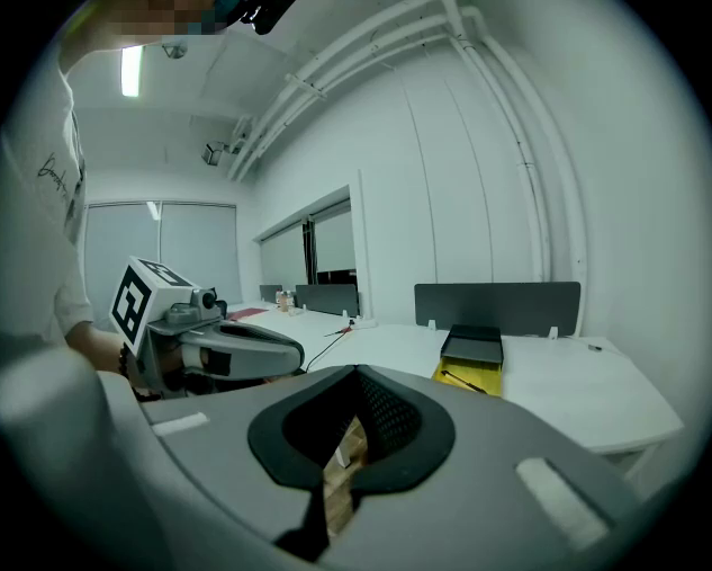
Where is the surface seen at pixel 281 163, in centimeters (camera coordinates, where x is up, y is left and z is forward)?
(161.9, 99.0, 187.2)

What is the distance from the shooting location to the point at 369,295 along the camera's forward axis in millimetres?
1205

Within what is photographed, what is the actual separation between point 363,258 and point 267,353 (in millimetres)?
1106

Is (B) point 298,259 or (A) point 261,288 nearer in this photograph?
(B) point 298,259

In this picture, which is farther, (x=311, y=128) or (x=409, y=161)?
(x=311, y=128)

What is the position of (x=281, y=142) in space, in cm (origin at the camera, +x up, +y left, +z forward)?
(201.8, 105.0, 186.1)

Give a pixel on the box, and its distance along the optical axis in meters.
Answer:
(472, 345), 0.525 meters

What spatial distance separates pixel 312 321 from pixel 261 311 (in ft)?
2.81

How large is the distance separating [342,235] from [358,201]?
17.36 inches

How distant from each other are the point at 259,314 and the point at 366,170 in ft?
5.36

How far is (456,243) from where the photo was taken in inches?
32.70

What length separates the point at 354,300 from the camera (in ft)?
3.90

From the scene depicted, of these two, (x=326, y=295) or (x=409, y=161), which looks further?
(x=326, y=295)

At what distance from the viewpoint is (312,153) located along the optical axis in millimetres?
1472

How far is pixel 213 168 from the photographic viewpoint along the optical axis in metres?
1.99

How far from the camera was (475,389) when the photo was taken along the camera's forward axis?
14.87 inches

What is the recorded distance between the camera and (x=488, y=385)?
38.4cm

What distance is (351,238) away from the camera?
1499mm
